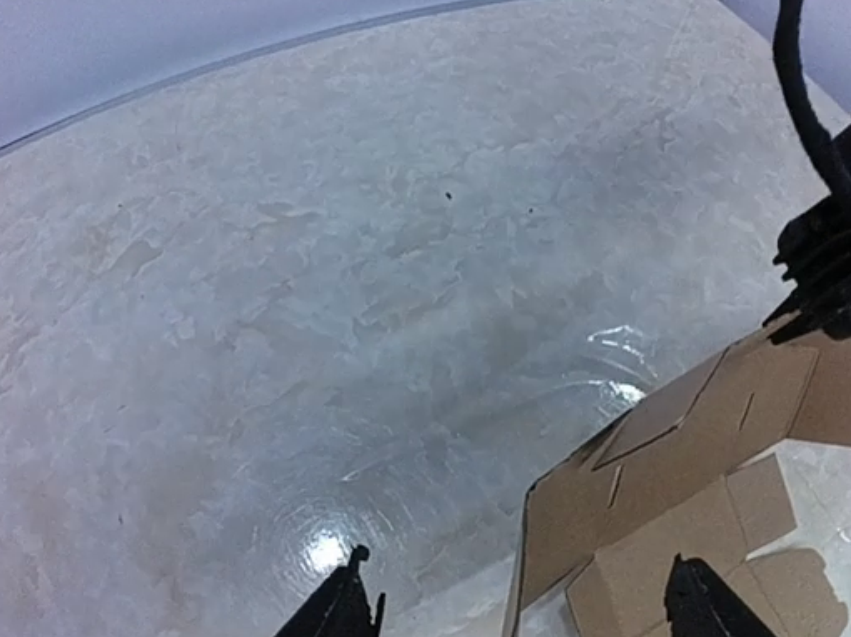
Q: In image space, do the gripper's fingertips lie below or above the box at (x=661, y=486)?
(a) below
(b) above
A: a
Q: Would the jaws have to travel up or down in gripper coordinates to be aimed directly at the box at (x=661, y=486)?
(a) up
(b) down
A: b
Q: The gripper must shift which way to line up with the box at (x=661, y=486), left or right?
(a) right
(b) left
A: a
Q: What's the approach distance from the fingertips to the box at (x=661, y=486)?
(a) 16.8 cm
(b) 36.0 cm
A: a
